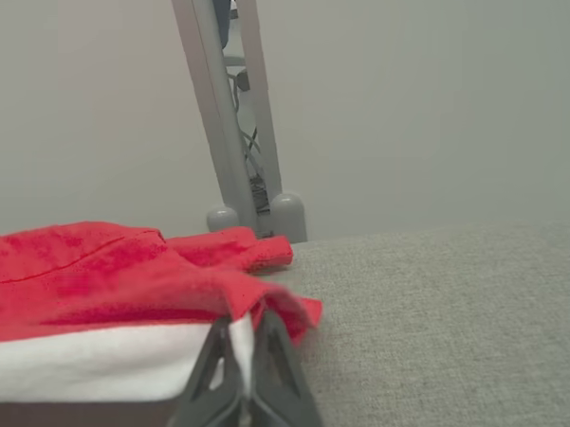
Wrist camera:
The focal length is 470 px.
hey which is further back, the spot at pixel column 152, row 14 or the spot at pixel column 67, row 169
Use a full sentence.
Between the spot at pixel column 67, row 169 and the spot at pixel column 152, row 14, the one that lies farther from the camera is the spot at pixel column 67, row 169.

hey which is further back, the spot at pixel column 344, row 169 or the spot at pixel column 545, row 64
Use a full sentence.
Between the spot at pixel column 545, row 64 and the spot at pixel column 344, row 169, the one that lies farther from the camera is the spot at pixel column 344, row 169.

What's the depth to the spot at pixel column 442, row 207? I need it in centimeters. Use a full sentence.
From the viewpoint of this photo, the spot at pixel column 442, row 207 is 54.3 centimeters away.

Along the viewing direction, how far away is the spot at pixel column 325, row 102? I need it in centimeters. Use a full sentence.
The camera depth at the spot at pixel column 325, row 102 is 49.1 centimeters.

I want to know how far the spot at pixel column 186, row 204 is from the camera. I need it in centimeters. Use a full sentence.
The distance from the camera to the spot at pixel column 186, row 204 comes out to 54.0 centimeters.

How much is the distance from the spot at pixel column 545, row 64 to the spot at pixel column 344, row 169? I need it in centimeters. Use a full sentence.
The real-world distance between the spot at pixel column 545, row 64 and the spot at pixel column 344, row 169 is approximately 20.0 centimeters.

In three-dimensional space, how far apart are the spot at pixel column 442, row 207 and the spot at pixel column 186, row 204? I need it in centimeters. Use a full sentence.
Taking depth into account, the spot at pixel column 442, row 207 and the spot at pixel column 186, row 204 are 28.7 centimeters apart.

